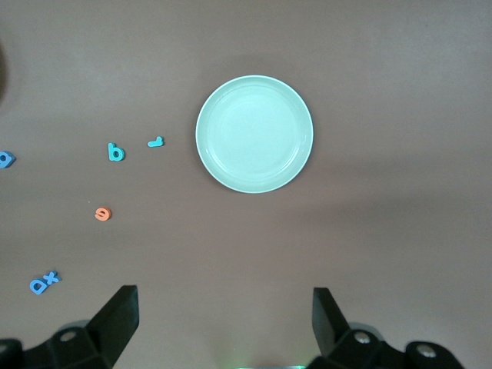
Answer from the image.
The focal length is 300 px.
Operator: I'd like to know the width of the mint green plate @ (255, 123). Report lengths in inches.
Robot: Roughly 7.7in.
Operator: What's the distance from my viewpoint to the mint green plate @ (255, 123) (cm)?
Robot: It's roughly 51.7cm from the lens.
